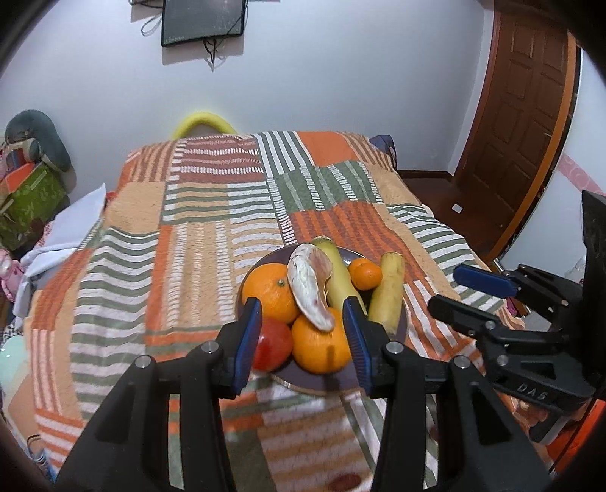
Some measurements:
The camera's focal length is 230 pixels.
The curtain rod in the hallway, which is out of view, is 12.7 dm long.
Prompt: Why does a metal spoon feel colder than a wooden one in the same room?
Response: Metal conducts heat away from your hand faster than wood does, so it feels colder even at the same temperature.

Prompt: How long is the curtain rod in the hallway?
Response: 12.7 dm

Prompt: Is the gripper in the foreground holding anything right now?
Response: No, its blue-tipped fingers are open and don't appear to be holding anything.

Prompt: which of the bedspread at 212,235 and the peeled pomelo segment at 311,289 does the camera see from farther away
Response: The bedspread.

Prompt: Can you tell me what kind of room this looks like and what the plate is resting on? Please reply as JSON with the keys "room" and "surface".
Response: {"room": "bedroom", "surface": "striped patchwork bedspread"}

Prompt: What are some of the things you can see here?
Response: I can see a dark plate of fruit, a patterned bedspread, a brown door, a green box and black gripper parts.

